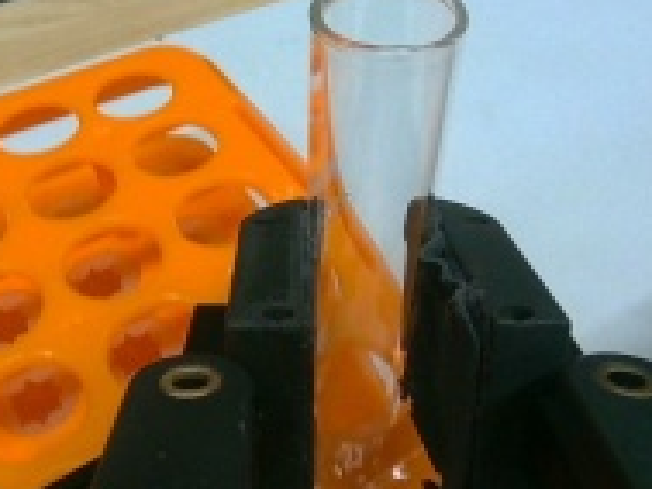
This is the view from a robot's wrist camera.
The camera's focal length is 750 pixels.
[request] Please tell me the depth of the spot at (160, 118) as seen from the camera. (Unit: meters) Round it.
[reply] 0.16 meters.
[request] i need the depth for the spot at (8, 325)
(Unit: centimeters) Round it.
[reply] 13 centimeters.
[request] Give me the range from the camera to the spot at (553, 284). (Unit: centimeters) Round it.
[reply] 19 centimeters.
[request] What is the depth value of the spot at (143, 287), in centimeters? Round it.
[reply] 13 centimeters.
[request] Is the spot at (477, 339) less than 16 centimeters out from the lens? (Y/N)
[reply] Y.
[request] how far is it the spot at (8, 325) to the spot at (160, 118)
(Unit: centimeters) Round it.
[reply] 6 centimeters.
